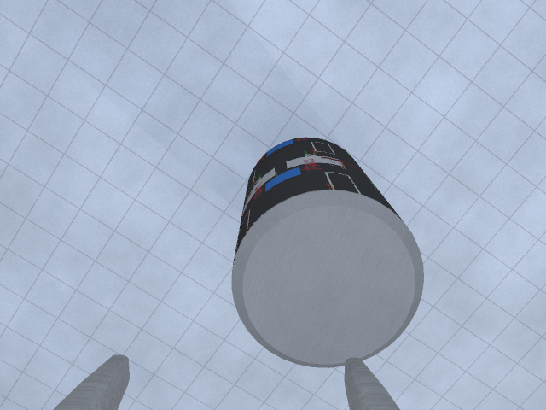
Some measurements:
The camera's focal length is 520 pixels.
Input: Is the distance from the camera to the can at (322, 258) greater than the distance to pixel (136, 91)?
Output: no
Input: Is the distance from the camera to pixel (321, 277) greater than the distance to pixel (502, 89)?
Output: no
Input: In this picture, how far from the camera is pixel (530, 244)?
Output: 30.2 cm
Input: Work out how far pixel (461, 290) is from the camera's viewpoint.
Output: 30.9 cm
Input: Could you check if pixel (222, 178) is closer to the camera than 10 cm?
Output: no
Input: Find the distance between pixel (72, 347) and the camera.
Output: 31.9 cm
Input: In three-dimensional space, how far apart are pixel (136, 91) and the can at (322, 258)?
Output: 15.7 cm
